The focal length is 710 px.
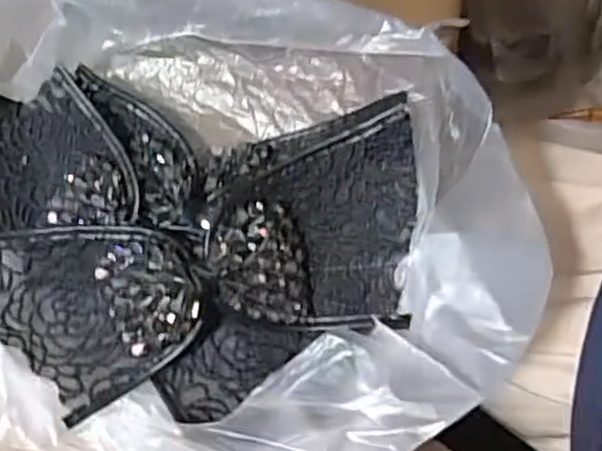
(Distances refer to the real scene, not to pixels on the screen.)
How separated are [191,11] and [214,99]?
0.06 metres

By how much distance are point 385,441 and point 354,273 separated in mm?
76

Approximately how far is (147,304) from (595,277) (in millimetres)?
250

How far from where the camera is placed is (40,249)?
31.5 centimetres

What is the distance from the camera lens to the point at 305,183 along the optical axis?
328 millimetres

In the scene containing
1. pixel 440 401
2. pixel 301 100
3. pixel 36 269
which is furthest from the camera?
pixel 301 100

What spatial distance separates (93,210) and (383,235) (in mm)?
131

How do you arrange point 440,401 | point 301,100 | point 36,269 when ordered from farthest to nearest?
point 301,100 > point 36,269 > point 440,401

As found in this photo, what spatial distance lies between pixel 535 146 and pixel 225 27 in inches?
9.92

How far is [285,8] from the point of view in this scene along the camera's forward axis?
0.32m

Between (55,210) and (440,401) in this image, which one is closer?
(440,401)

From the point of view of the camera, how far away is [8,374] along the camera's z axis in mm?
298

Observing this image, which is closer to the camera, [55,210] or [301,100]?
[55,210]

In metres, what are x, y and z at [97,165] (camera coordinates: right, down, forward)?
(-0.097, -0.029, 0.328)

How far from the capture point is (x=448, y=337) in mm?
296

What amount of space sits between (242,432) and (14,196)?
0.16 m

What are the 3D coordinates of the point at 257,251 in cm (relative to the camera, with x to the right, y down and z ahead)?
(-2.0, 1.1, 31.4)

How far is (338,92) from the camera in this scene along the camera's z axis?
35.3cm

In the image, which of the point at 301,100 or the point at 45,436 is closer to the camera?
the point at 45,436

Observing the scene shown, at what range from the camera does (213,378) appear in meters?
0.33

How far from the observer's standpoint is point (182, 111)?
0.37 meters

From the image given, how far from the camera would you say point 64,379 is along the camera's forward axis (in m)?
0.31

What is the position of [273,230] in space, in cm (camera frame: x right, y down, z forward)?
(-1.3, 0.2, 31.8)
